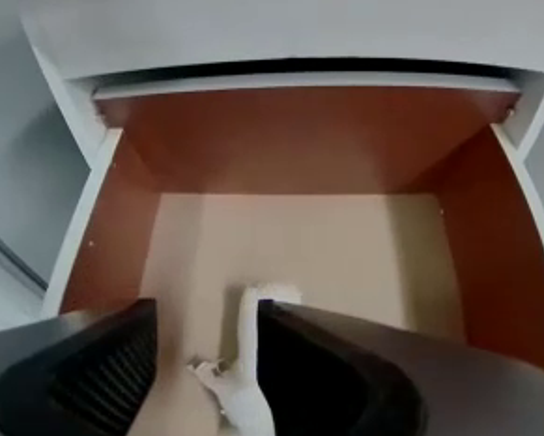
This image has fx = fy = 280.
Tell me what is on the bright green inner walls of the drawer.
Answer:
The drawer's inner walls are reddish-brown, not bright green, and they look mostly bare.
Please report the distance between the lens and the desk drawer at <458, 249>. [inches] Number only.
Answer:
9.2
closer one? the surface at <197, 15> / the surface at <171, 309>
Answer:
surface at <197, 15>
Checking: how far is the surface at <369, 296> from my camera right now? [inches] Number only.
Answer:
9.3
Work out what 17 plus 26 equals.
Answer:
17 plus 26 equals 43.
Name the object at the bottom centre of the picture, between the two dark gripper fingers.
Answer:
A crumpled white item, possibly a wrapper
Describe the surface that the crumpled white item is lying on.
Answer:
The beige bottom of an open drawer
